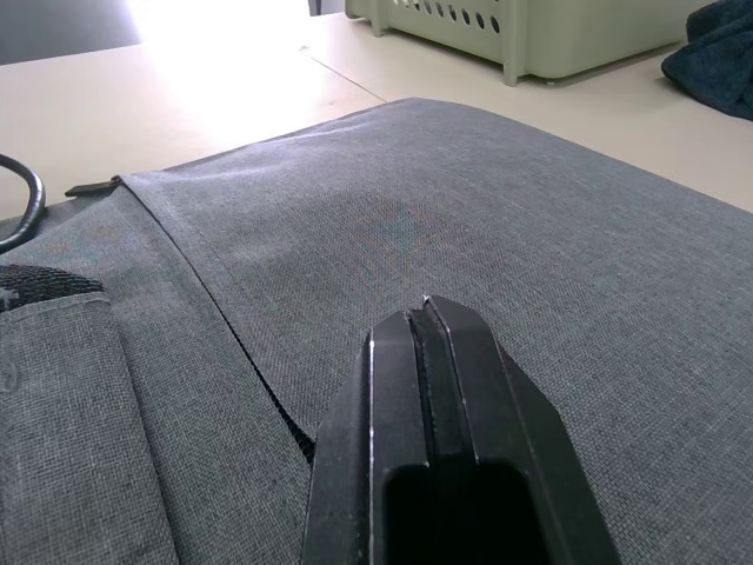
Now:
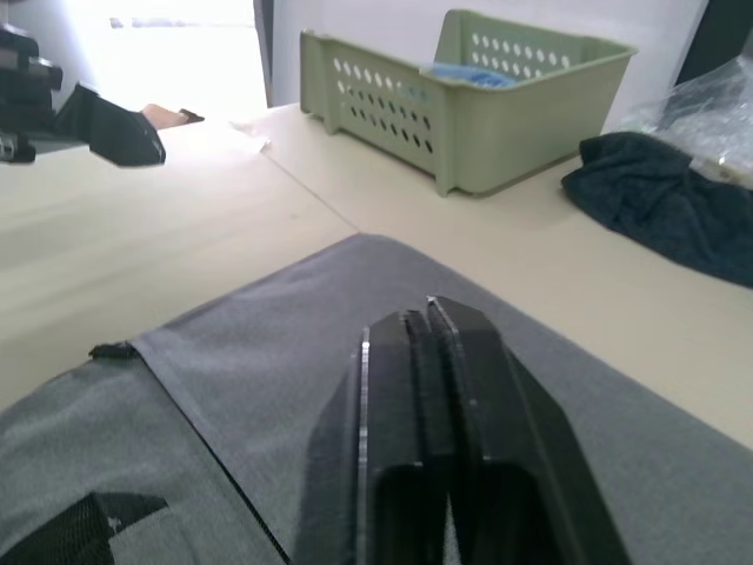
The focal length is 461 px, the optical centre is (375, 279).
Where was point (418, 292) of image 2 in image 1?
[480, 158]
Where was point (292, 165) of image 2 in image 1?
[333, 61]
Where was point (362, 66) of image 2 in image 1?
out of view
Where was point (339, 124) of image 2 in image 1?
[388, 22]
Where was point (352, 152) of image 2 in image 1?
[402, 48]
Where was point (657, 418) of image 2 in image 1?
out of view
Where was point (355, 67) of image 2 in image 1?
out of view
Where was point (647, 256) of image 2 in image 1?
out of view
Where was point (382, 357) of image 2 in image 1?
on the gripper
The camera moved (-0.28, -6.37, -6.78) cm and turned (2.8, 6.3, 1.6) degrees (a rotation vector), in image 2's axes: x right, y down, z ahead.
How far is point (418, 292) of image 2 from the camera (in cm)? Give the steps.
Same point in image 1: (480, 158)
Lens distortion: small
With the camera's turn undone = (480, 158) rotated by (-2.8, -6.3, -1.6) degrees = (424, 182)
Shift in y = 182 - 292 = -110 px
Pixels from centre = 182 - 279 = -97 px
Depth = (focal length * move down - pixels from centre * move ahead) / shift = (461 * (-6.37) - (-97) * (-6.78)) / (-110) = (-2936.57 - 657.66) / (-110) = -3594.23 / (-110) = 32.7 cm
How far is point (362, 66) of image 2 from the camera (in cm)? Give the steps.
Same point in image 1: out of view, so can't triangulate
Estimated depth ~ 51.2 cm
